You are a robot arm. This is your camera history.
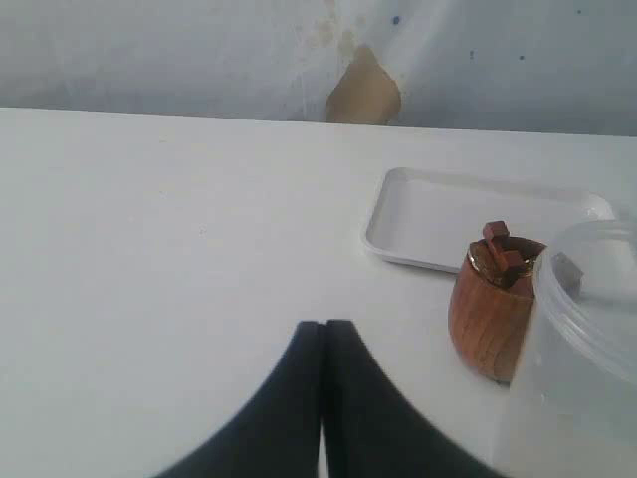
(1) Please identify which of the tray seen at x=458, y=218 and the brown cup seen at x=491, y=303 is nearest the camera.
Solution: The brown cup is nearer the lens.
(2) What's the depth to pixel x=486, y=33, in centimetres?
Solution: About 68.7 cm.
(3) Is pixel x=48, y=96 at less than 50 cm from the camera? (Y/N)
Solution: N
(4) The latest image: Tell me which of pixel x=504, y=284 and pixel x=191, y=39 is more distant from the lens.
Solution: Pixel x=191, y=39.
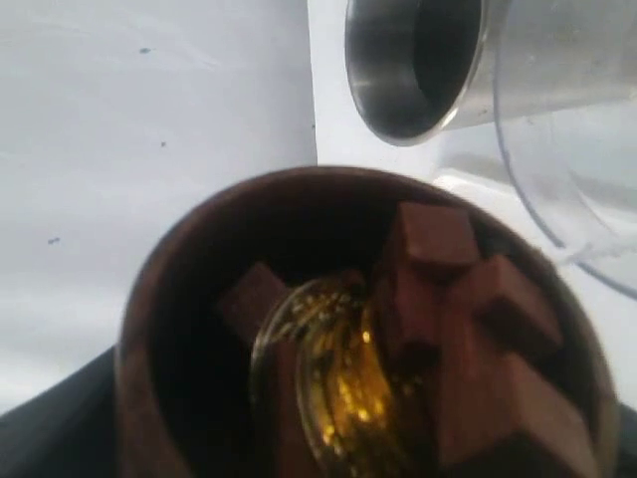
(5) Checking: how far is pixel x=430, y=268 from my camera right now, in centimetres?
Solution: Somewhere near 8.3 cm.
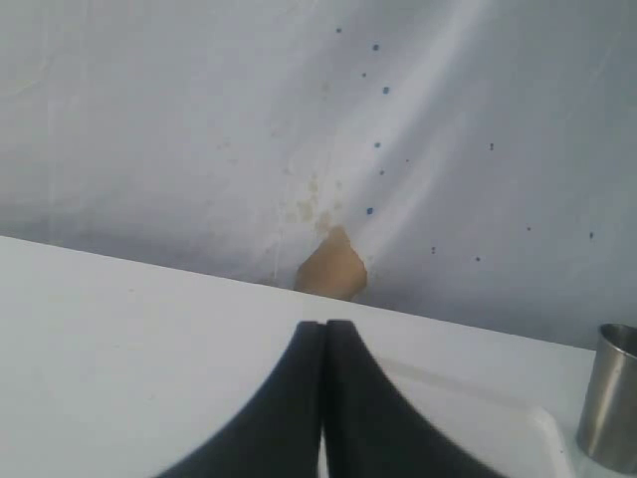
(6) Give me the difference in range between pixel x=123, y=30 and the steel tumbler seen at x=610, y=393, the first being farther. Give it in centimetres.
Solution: Around 27.7 cm, I think.
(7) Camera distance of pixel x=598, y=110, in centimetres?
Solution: Depth: 74.7 cm.
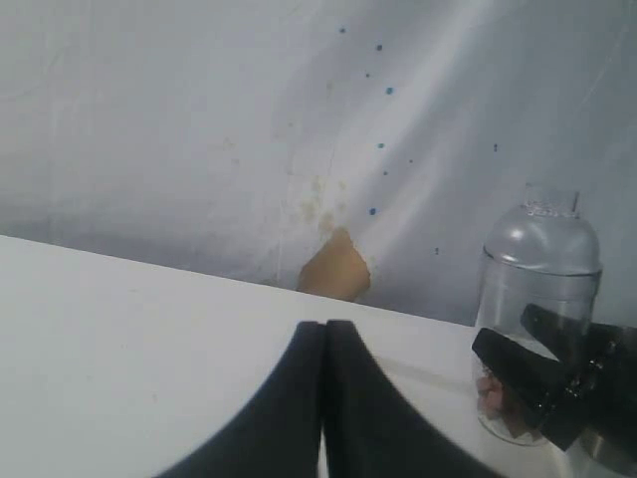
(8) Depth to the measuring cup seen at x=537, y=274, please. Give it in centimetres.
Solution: The depth is 39.6 cm.
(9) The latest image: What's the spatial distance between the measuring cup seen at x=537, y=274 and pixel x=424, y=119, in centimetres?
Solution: 32.8 cm
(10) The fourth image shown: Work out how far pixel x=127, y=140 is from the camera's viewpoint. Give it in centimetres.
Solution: Around 71.4 cm.
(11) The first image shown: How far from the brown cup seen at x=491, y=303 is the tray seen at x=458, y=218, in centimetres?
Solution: They're about 20.6 cm apart.
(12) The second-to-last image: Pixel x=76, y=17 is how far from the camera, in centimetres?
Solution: The camera is 75.6 cm from pixel x=76, y=17.
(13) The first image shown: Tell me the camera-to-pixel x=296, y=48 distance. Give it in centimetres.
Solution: Roughly 73.3 cm.
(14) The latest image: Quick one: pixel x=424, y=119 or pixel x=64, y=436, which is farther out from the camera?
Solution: Pixel x=424, y=119 is farther.
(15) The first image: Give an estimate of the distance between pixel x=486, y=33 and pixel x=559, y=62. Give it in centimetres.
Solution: My estimate is 11.4 cm.
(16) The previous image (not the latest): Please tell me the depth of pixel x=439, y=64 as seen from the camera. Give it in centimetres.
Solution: The depth is 74.3 cm.
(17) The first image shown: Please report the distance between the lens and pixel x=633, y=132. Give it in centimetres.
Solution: The camera is 74.9 cm from pixel x=633, y=132.
